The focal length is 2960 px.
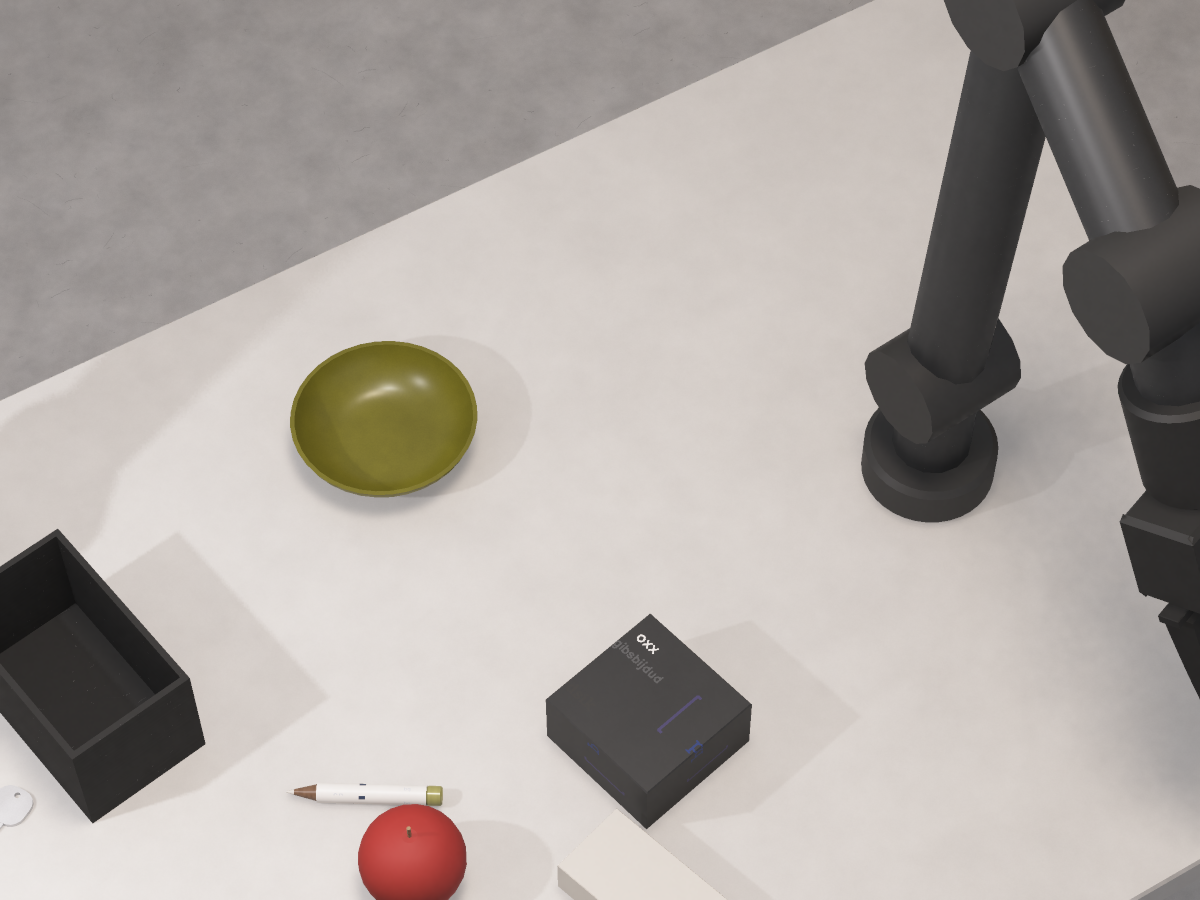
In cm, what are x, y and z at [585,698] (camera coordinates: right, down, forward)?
(-0.9, 15.4, 183.3)

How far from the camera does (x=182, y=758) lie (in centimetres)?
186.3

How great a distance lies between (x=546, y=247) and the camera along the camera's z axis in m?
2.093

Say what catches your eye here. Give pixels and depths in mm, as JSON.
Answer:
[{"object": "box", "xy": [648, 720], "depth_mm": 1824}, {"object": "bin", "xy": [88, 680], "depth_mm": 1894}]

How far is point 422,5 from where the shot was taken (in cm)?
333.9

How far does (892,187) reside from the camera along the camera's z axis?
212.2 centimetres

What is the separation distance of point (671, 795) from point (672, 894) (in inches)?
2.88

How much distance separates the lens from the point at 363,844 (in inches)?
70.08

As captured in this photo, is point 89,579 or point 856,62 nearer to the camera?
point 89,579

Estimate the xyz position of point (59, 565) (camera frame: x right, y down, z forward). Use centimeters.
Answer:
(-34.4, 7.4, 188.4)

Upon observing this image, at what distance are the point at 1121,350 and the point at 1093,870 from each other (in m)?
0.414

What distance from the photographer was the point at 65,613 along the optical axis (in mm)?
1922

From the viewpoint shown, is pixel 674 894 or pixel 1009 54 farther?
pixel 674 894

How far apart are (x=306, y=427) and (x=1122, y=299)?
0.661 meters

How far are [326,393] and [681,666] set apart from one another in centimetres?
33.3

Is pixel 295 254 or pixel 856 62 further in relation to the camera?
pixel 295 254

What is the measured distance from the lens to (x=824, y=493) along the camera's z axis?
77.77 inches

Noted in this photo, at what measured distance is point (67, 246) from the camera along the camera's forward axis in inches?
123.94
